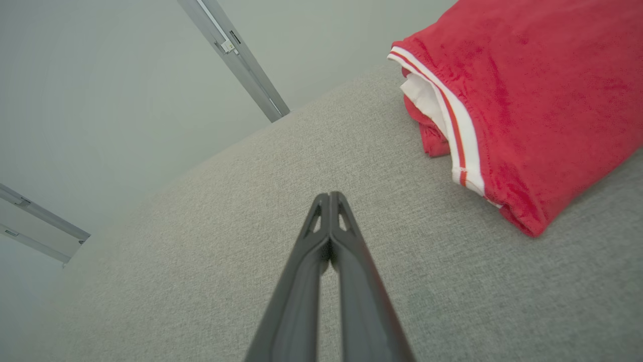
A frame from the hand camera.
1. depth of the garment at x=528, y=100
[a] 32.5 in
[b] 18.4 in
[c] 10.4 in
[d] 5.9 in
[d] 5.9 in
2. quick q: point x=544, y=155 farther from cam than point x=134, y=134?
[a] Yes
[b] No
[b] No
3. How far is point x=490, y=78 from where the picture was taken?
[a] 19.1 in
[b] 11.4 in
[c] 6.8 in
[d] 4.1 in
[c] 6.8 in
4. Need depth of point x=214, y=174 from the camera.
[a] 24.9 in
[b] 15.6 in
[c] 9.8 in
[d] 39.6 in
[b] 15.6 in
5. For this image, determine the depth of point x=310, y=109.
[a] 38.1 in
[b] 60.2 in
[c] 15.3 in
[d] 24.2 in
[c] 15.3 in
6. Work out which of point x=531, y=47 and point x=54, y=210 is closer to the camera.
[a] point x=531, y=47
[b] point x=54, y=210
[a] point x=531, y=47
7. Taking depth into account, what's the distance between point x=531, y=47 and the garment at x=528, y=100?
[a] 2.9 in
[b] 1.6 in
[b] 1.6 in
